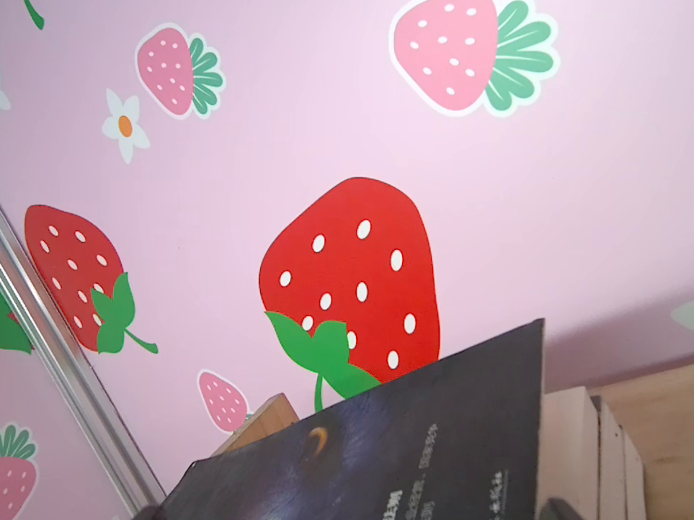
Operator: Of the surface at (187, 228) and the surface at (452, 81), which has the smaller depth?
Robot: surface at (452, 81)
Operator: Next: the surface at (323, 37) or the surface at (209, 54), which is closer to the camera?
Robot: surface at (323, 37)
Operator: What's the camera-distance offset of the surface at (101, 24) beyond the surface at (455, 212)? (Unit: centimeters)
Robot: 11.1
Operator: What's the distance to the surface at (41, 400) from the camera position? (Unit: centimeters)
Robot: 58.5
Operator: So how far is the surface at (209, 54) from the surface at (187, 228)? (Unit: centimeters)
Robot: 14.9
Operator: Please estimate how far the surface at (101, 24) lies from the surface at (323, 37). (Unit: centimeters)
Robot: 23.0
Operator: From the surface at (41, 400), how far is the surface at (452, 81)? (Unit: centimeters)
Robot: 57.8
